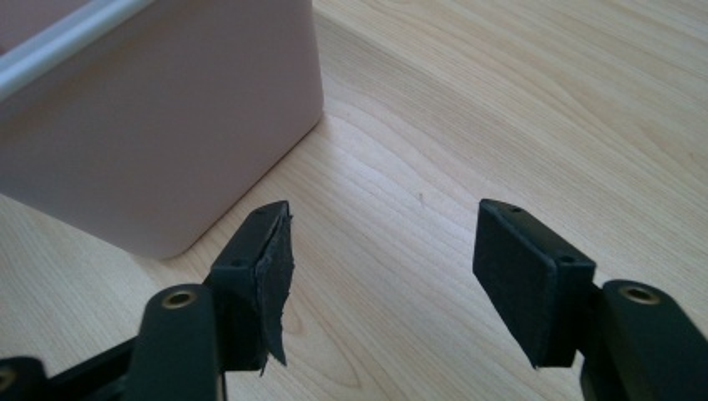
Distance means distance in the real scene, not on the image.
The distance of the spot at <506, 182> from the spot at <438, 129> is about 5.5 cm.
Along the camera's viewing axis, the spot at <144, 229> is 17.8 cm out.
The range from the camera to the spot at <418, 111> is 24.6 cm.
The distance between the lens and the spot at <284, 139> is 21.5 cm.
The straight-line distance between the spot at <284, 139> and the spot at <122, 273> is 11.9 cm.
